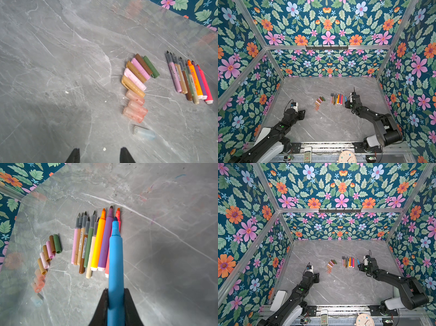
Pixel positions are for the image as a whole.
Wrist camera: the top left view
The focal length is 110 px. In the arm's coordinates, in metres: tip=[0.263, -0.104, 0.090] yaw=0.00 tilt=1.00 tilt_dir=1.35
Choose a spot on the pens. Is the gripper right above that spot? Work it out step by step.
Pens: pixel (191, 80)
Going straight down, the gripper lands at: (80, 155)
Error right in the picture ~ 0.287 m
Error up in the picture ~ 0.168 m
Picture right, in the arm's axes = (cos(yaw), sin(yaw)) = (cos(0.00), sin(0.00)) = (1.000, 0.000)
Picture up, in the arm's axes = (-sin(yaw), cos(yaw)) = (0.000, 1.000)
Move = error right * picture right + error up * picture up = 0.287 * (1.000, 0.000) + 0.168 * (0.000, 1.000) = (0.287, 0.168) m
New position = tip + move = (0.263, -0.104) + (0.287, 0.168) = (0.550, 0.064) m
Distance to move = sqrt(0.287**2 + 0.168**2) = 0.333 m
Lined up (within 0.02 m)? 0.333 >= 0.02, so no
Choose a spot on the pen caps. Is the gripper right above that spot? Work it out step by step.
Pen caps: pixel (135, 79)
Going straight down, the gripper lands at: (80, 155)
Error right in the picture ~ 0.102 m
Error up in the picture ~ 0.133 m
Picture right, in the arm's axes = (cos(yaw), sin(yaw)) = (cos(0.00), sin(0.00)) = (1.000, 0.000)
Picture up, in the arm's axes = (-sin(yaw), cos(yaw)) = (0.000, 1.000)
Move = error right * picture right + error up * picture up = 0.102 * (1.000, 0.000) + 0.133 * (0.000, 1.000) = (0.102, 0.133) m
New position = tip + move = (0.263, -0.104) + (0.102, 0.133) = (0.365, 0.029) m
Distance to move = sqrt(0.102**2 + 0.133**2) = 0.168 m
Lined up (within 0.02 m)? 0.168 >= 0.02, so no
